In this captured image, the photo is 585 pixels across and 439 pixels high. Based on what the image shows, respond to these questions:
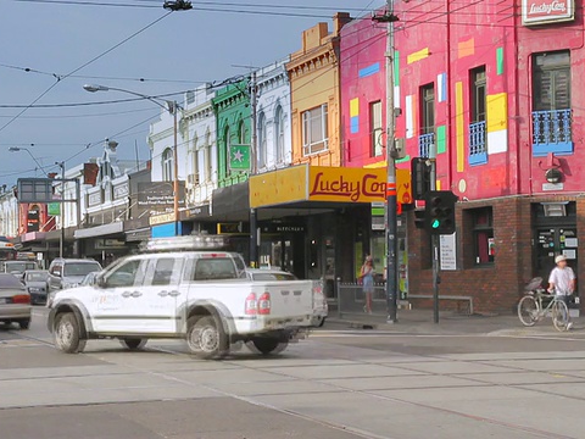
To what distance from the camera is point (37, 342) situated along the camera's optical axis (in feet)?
64.9

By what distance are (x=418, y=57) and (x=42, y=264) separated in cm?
4617

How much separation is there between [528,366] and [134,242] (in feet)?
134

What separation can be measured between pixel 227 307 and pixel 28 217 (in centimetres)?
6747

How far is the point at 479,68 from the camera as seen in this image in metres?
27.4

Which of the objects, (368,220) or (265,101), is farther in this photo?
(265,101)

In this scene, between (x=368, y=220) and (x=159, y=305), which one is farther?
(x=368, y=220)

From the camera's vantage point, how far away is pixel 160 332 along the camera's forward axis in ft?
52.1

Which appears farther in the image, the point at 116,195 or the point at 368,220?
the point at 116,195

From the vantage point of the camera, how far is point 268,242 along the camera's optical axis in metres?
41.4

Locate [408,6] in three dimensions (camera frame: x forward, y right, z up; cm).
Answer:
(2995, 377, 690)

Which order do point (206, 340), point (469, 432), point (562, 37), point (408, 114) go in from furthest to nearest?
point (408, 114)
point (562, 37)
point (206, 340)
point (469, 432)

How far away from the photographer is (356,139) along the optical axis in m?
32.7

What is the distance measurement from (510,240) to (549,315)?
11.5ft

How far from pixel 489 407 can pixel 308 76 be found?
2597cm

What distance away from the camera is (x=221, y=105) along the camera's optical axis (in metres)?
42.8

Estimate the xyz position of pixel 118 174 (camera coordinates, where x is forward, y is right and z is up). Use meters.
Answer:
(62.81, -11.96, 3.07)

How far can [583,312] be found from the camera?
2479 centimetres

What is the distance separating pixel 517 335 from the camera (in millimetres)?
21451

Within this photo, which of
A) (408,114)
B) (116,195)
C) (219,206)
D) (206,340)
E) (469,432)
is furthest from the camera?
(116,195)

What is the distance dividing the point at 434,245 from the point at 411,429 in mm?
15230

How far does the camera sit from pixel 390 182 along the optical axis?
2460cm

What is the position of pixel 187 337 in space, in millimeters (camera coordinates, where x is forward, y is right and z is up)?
(15642, -1803, -2012)
